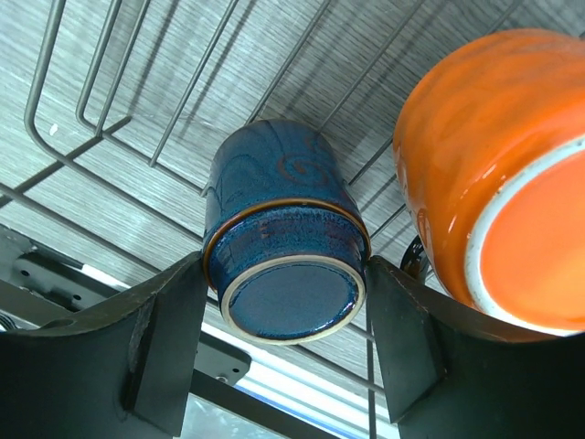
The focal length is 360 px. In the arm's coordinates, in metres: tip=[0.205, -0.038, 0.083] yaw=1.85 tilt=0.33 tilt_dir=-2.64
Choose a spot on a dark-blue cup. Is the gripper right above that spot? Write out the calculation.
Dark-blue cup: at (287, 241)
Where the gripper would land: (287, 262)
Error right in the image: about 0.002 m
Error up in the image: about 0.025 m
Image right, in the arm's axes = (cos(yaw), sin(yaw)) = (cos(1.85), sin(1.85)) = (-0.276, 0.961)
Image up, in the arm's axes = (-sin(yaw), cos(yaw)) = (-0.961, -0.276)
Move = error right * image right + error up * image up = 0.002 * (-0.276, 0.961) + 0.025 * (-0.961, -0.276) = (-0.025, -0.005) m
New position = tip + move = (0.205, -0.038) + (-0.025, -0.005) = (0.180, -0.043) m
Distance to move = sqrt((-0.025)^2 + (-0.005)^2) = 0.025 m
Lined up (within 0.02 m)? 0.025 >= 0.02, so no
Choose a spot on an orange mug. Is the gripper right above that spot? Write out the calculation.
Orange mug: at (490, 132)
Where the gripper would land: (287, 262)
Error right in the image: about 0.055 m
Error up in the image: about 0.065 m
Image right, in the arm's axes = (cos(yaw), sin(yaw)) = (cos(1.85), sin(1.85)) = (-0.276, 0.961)
Image up, in the arm's axes = (-sin(yaw), cos(yaw)) = (-0.961, -0.276)
Move = error right * image right + error up * image up = 0.055 * (-0.276, 0.961) + 0.065 * (-0.961, -0.276) = (-0.078, 0.035) m
New position = tip + move = (0.205, -0.038) + (-0.078, 0.035) = (0.127, -0.003) m
Distance to move = sqrt((-0.078)^2 + 0.035^2) = 0.085 m
Lined up (within 0.02 m)? 0.085 >= 0.02, so no
